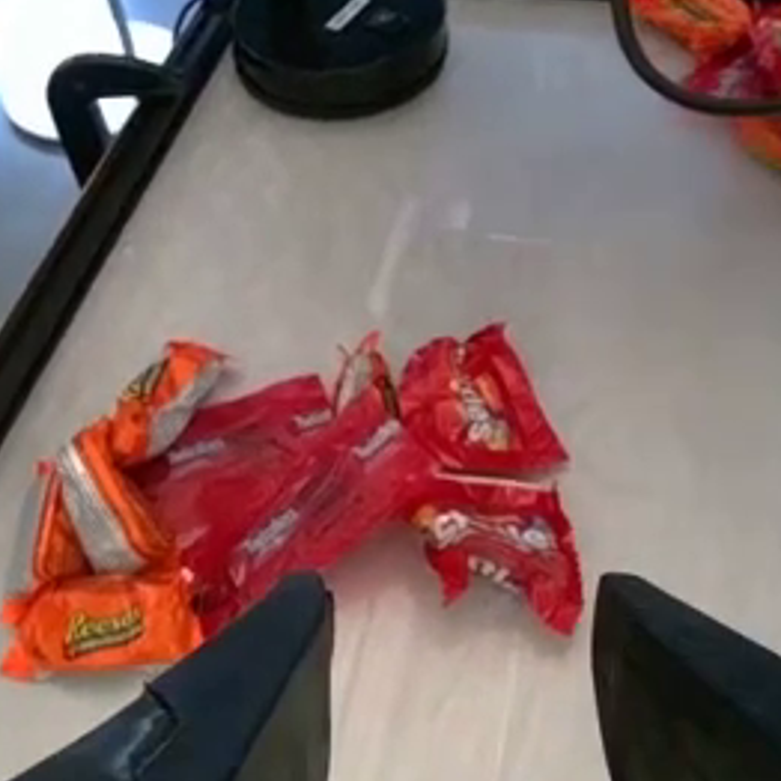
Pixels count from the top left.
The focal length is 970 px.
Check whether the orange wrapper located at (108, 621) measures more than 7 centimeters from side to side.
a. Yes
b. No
b. No
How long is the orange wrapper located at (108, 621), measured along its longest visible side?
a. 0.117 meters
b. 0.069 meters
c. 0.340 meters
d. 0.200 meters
b. 0.069 meters
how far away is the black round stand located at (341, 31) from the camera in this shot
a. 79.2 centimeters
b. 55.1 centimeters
b. 55.1 centimeters
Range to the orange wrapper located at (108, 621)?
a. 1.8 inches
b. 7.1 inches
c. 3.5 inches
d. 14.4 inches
d. 14.4 inches
